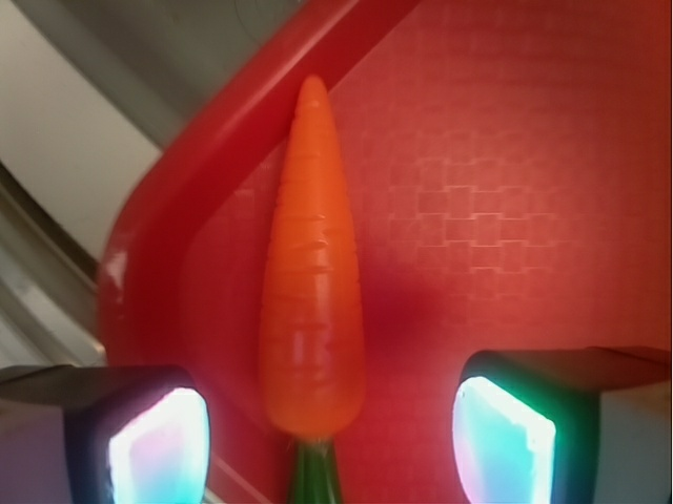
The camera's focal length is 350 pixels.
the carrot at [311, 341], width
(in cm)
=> 2.6 centimeters
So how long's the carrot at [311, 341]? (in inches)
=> 4.1 inches
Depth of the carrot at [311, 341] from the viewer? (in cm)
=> 9.1 centimeters
